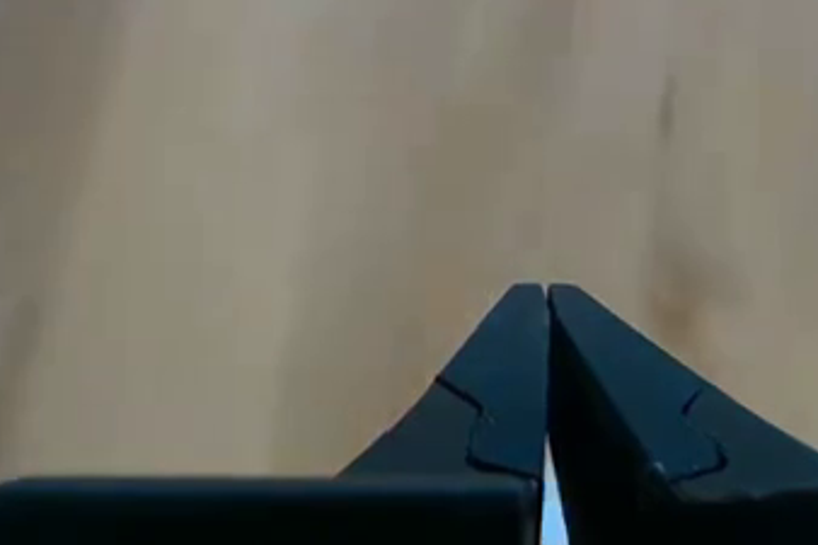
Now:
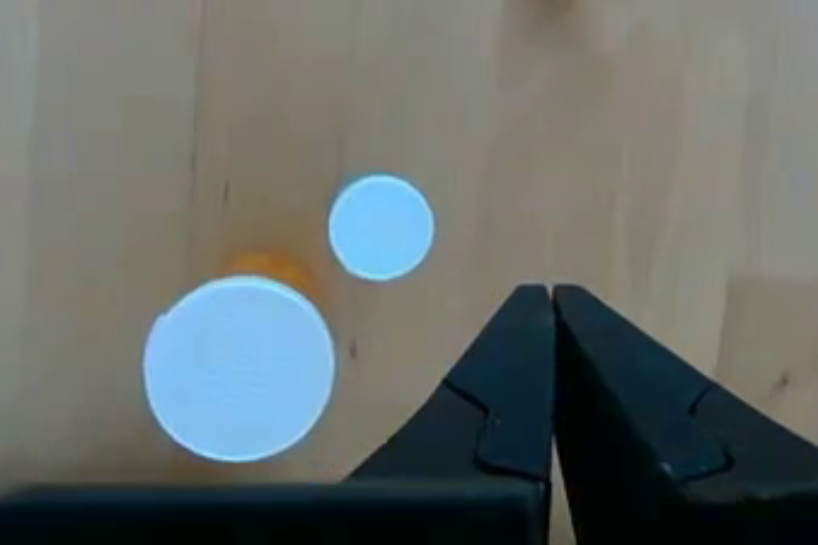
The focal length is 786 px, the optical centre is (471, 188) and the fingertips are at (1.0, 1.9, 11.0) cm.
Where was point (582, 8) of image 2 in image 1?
[699, 324]
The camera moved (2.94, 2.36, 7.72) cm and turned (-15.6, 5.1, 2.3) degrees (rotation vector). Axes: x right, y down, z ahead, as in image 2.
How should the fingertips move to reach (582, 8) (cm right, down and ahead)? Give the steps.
In image 1: (699, 324)
Lens distortion: small
Corrected for the turn = (699, 324) rotated by (15.6, -5.1, -2.3) degrees = (624, 100)
Parallax in y = 100 − 8 = 92 px
Pixels from centre = 100 − 188 = -88 px
Depth = (focal length × move down − pixels from centre × move ahead) / parallax = (786 × 2.36 − (-88) × 7.72) / 92 = (1854.96 − (-679.36)) / 92 = 2534.32 / 92 = 27.5 cm
Right of the camera = (x − centre x) × depth / focal length = (582 − 471) × 27.5 / 786 = 3.9 cm
Down from the camera = (y − centre y) × depth / focal length = (8 − 188) × 27.5 / 786 = -6.3 cm
From the fingertips = (right, down, depth) − fingertips = (3.9, -6.3, 27.5) − (1.0, 1.9, 11.0) = (2.9, -8.2, 16.5) cm
Would the fingertips close on that exact spot? no
